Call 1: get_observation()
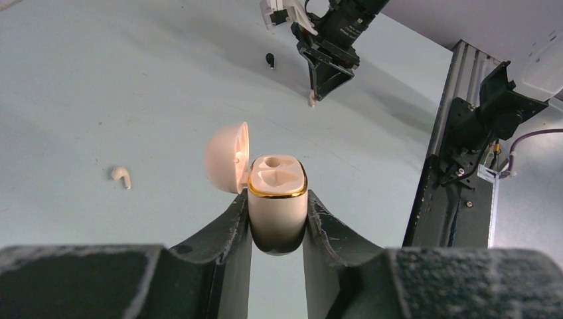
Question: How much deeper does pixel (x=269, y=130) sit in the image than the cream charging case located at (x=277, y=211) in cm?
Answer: 35.1 cm

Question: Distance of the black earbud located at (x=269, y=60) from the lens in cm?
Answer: 50.4 cm

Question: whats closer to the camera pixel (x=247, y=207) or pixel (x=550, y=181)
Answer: pixel (x=247, y=207)

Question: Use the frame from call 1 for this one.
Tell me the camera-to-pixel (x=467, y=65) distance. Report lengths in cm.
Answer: 65.2 cm

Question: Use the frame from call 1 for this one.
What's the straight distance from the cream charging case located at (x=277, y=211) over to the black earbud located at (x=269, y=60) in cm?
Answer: 45.0 cm

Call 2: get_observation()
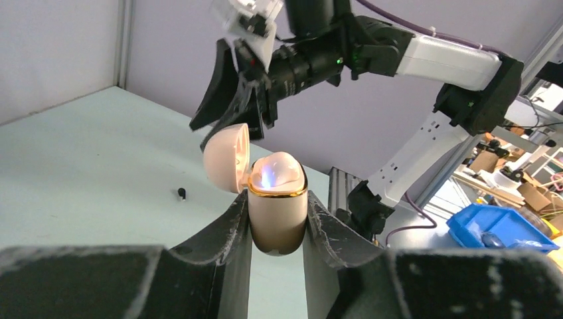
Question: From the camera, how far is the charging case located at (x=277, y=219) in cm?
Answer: 9.9 cm

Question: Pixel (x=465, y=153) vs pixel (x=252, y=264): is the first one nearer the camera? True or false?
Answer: false

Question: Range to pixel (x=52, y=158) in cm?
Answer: 54.5 cm

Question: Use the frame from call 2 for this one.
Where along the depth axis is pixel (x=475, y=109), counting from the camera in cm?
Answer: 45.3 cm

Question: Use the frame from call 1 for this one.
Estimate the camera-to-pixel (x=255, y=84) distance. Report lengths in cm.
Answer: 48.5 cm

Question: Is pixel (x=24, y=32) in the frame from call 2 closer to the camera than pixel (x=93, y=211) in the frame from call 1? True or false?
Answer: false

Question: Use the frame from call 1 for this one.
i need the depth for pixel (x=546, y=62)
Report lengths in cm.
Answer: 36.1 cm

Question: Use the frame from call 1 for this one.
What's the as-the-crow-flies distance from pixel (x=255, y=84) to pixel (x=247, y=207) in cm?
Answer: 40.1 cm

